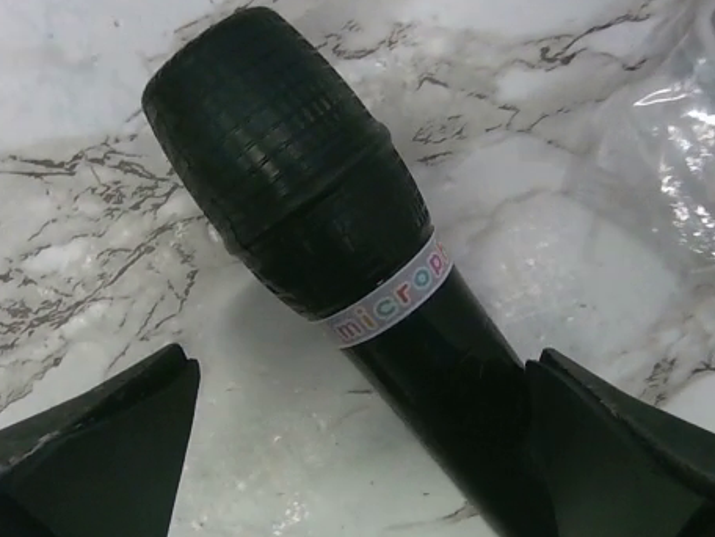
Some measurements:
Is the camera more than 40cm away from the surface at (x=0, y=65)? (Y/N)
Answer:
N
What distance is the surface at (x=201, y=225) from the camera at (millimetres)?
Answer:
168mm
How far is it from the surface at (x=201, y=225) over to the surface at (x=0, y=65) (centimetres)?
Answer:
6.4cm
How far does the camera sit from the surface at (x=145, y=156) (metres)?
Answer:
0.164m
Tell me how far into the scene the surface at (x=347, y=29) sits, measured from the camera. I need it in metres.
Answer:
0.160m
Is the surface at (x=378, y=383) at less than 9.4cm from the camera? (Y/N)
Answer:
N
